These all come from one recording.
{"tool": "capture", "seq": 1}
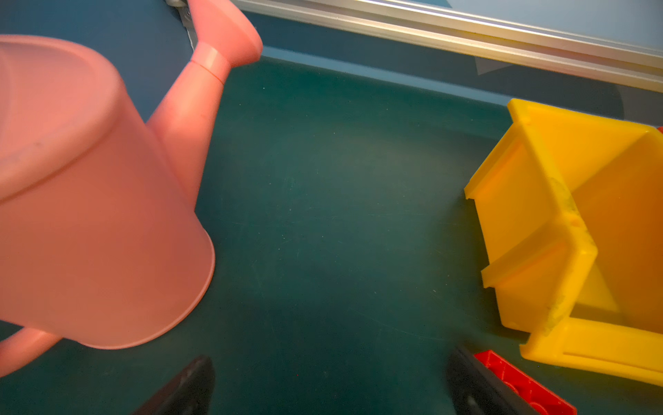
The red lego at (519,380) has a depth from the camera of 13.1 centimeters.
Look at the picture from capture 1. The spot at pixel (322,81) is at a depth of 34.0 centimeters.
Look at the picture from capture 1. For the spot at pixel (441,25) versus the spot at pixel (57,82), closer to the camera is the spot at pixel (57,82).
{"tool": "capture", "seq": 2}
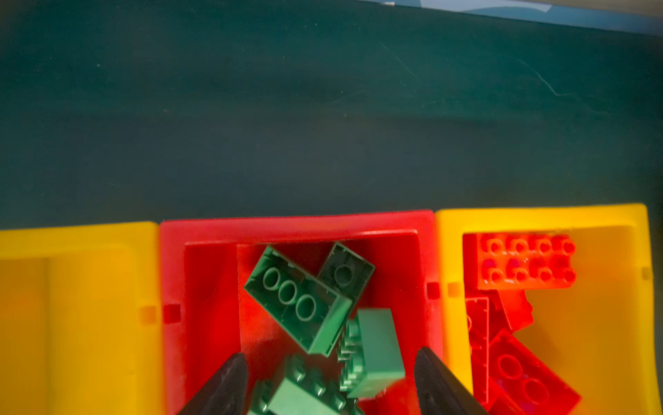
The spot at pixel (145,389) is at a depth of 9.0 centimeters.
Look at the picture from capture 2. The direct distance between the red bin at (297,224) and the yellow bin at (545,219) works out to 12.4 centimeters.
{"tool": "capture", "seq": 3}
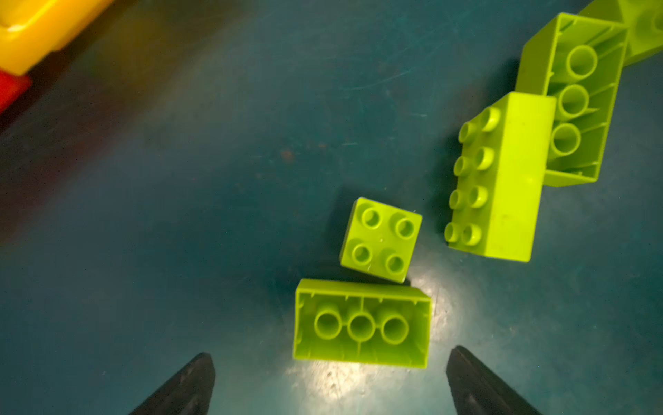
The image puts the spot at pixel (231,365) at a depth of 13.3 centimeters.
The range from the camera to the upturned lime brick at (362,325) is 11.4 centimeters.
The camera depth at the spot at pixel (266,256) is 13.0 centimeters.
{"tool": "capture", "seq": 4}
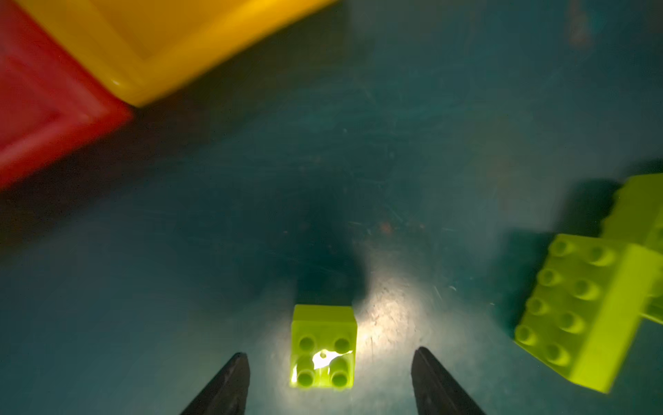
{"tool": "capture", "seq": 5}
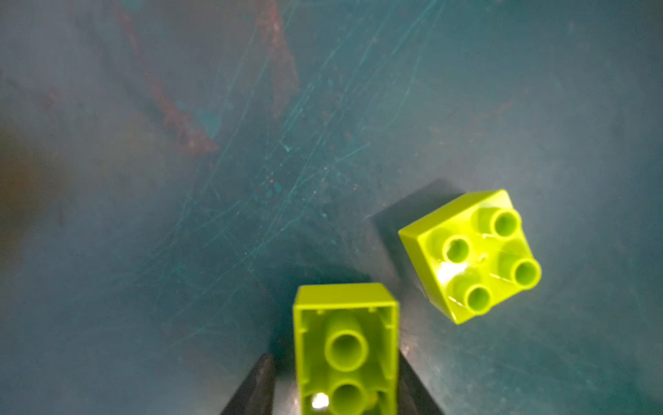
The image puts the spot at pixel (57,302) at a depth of 9.3 centimeters.
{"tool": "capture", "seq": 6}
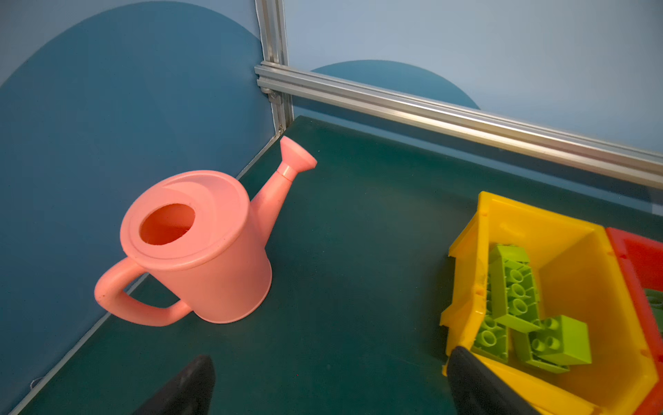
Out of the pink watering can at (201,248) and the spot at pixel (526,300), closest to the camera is the pink watering can at (201,248).
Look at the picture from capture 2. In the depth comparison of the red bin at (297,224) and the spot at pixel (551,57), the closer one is the red bin at (297,224).
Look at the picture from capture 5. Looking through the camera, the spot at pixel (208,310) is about 9.6 centimeters away.
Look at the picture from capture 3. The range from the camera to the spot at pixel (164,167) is 12.8 centimeters.
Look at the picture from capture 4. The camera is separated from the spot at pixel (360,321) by 13.0 centimeters.
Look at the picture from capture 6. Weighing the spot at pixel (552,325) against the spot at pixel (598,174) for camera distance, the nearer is the spot at pixel (552,325).
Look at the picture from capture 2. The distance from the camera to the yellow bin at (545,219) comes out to 11.7 centimeters.
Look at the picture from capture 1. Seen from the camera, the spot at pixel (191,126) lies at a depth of 12.9 centimeters.
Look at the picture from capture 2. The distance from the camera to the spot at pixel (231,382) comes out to 7.8 centimeters.
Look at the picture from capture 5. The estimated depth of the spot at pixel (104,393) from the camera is 9.7 centimeters.
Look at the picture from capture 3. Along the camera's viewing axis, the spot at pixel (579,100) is 10.5 centimeters out.
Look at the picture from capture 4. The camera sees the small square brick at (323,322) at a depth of 10.5 centimeters.
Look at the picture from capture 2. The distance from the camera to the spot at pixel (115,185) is 16.3 centimeters.
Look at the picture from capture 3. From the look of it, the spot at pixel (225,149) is 12.8 centimeters from the camera.
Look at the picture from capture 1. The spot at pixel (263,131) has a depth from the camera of 26.6 centimeters.
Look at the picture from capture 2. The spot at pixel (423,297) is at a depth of 10.6 centimeters.
